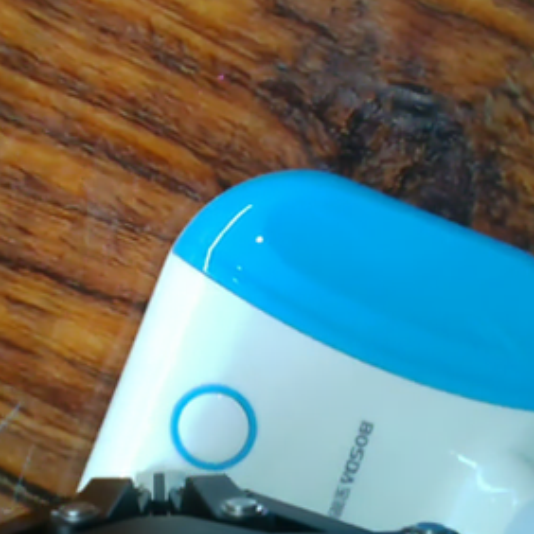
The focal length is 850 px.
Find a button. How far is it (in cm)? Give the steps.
Location: (214, 415)
Opposite edges: (172, 436), (254, 419)
Apparent span = sqrt((254 - 172)^2 + (436 - 419)^2) = 84 px
Physical span ≈ 2.5 cm
Distance = focal length * physical span / apparent span = 850 * 2.5 / 84 = 25.3 cm
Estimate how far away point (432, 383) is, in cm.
27.0
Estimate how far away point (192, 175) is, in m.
0.28
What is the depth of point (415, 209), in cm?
28.1
